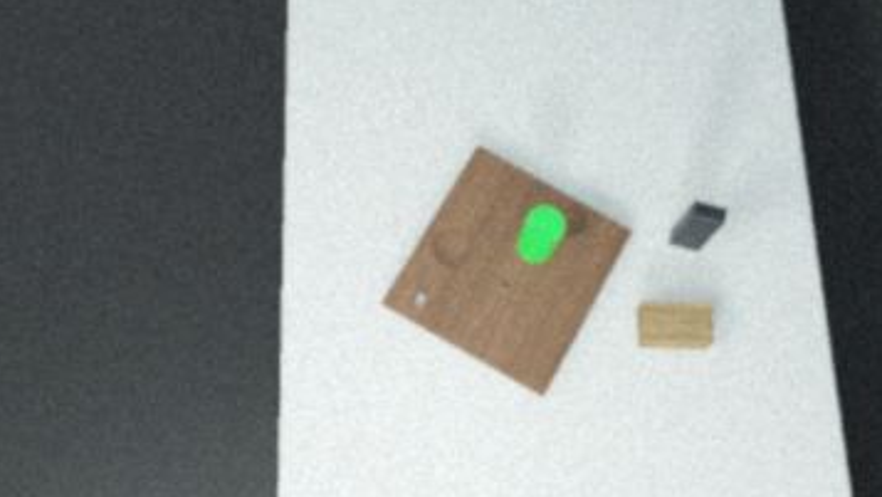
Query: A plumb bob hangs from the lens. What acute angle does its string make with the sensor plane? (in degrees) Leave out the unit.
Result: 72
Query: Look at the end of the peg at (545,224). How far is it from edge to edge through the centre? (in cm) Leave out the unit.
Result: 3.5
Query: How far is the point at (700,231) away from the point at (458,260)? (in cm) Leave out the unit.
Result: 23.0
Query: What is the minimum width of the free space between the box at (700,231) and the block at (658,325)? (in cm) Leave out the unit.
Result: 5.7
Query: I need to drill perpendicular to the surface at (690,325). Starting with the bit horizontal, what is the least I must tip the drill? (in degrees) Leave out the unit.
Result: 90
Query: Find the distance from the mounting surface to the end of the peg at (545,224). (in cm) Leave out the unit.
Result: 6.0
